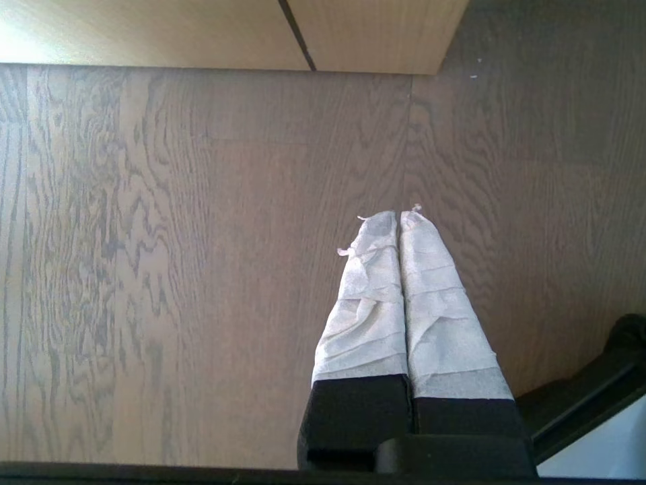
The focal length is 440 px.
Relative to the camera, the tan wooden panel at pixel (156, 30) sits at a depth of 46.0 cm.
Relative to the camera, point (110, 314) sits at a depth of 63.5 cm.
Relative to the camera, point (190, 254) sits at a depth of 61.4 cm.
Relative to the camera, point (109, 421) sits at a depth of 64.9 cm.
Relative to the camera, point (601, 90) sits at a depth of 53.9 cm.
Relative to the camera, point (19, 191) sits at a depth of 63.6 cm.
